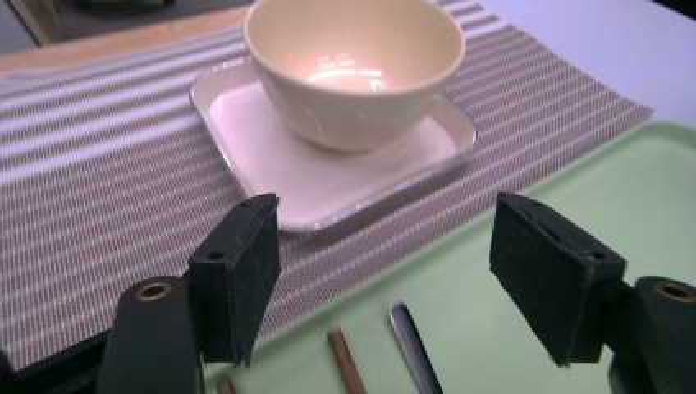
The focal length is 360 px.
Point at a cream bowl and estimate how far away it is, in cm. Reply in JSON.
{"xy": [357, 59], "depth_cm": 25.1}
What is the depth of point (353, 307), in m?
0.17
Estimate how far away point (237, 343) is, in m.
0.07
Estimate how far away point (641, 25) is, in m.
0.37
